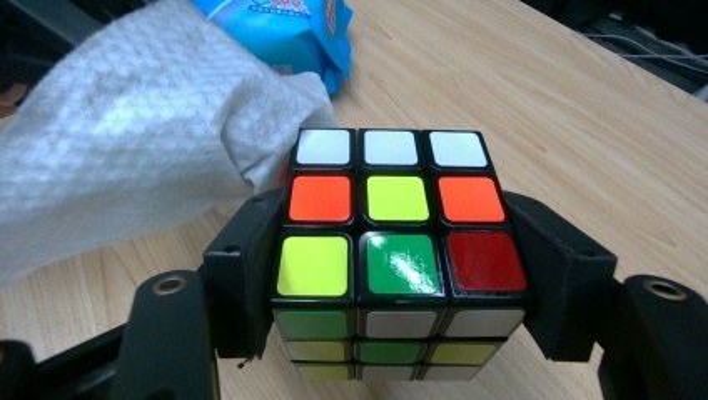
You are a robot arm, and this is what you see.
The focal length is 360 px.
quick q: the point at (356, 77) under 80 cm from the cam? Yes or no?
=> Yes
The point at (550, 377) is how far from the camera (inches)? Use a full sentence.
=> Seen from the camera, the point at (550, 377) lies at a depth of 6.9 in.
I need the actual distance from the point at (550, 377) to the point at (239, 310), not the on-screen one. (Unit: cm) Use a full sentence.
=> The 3D distance between the point at (550, 377) and the point at (239, 310) comes to 17.5 cm.
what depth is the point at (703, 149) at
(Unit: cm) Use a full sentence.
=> The estimated depth of the point at (703, 149) from the camera is 29.2 cm.
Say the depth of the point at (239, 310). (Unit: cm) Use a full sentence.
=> Looking through the camera, the point at (239, 310) is about 6.2 cm away.
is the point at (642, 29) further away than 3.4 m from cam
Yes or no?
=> No
